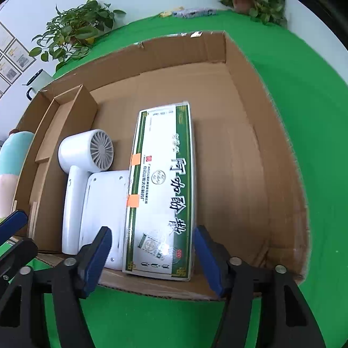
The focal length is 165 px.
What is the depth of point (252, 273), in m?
0.065
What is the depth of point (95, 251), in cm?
8.3
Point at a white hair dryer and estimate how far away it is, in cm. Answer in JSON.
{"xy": [77, 187], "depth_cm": 16.9}
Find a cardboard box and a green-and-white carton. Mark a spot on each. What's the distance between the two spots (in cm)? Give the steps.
Cardboard box: pixel (253, 150), depth ≈ 15.6 cm
Green-and-white carton: pixel (162, 192), depth ≈ 13.8 cm
Offset across the image ≈ 11.5 cm
Depth offset = 15.6 − 13.8 = 1.8 cm
Distance = √(offset across the image² + depth offset²) = √(11.5² + 1.8²) = 11.6 cm
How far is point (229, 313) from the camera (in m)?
0.043
